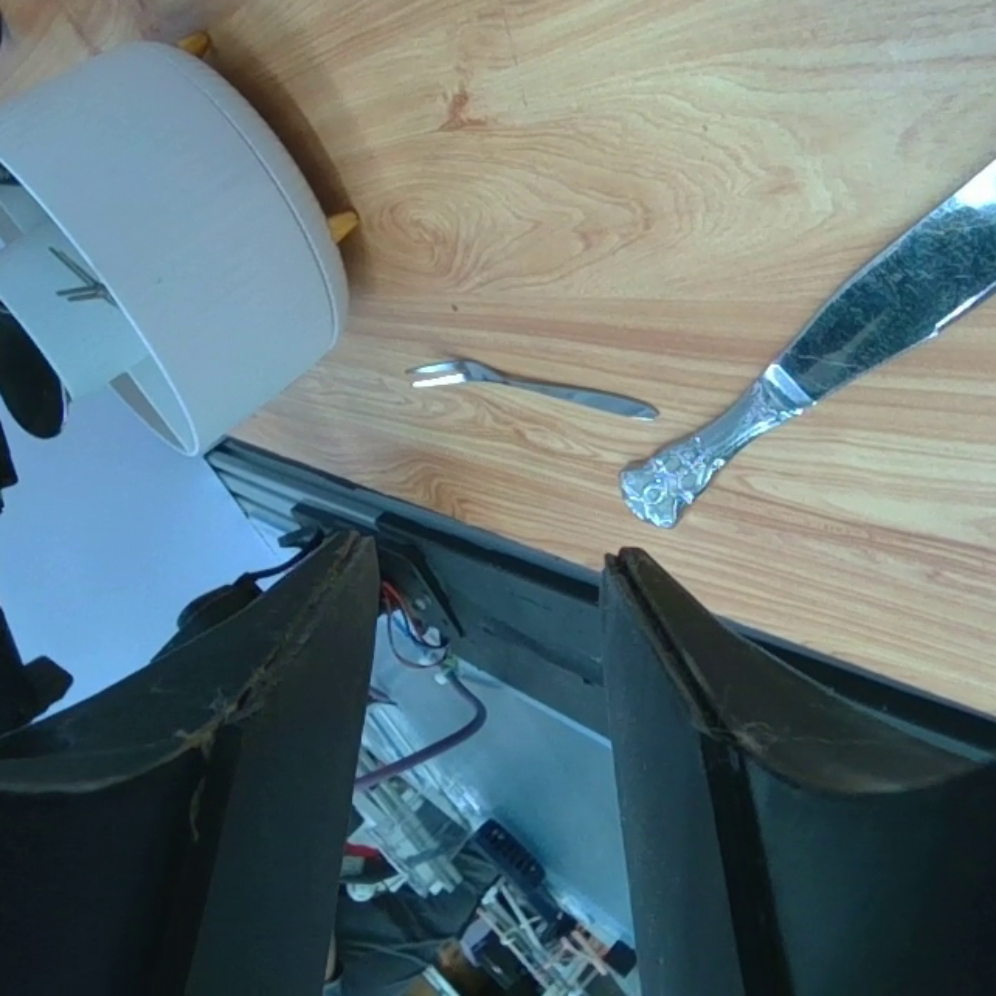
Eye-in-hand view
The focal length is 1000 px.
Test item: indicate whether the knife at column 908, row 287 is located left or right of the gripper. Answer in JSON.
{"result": "right"}

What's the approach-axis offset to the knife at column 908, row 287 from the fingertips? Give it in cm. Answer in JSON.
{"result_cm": 7.3}

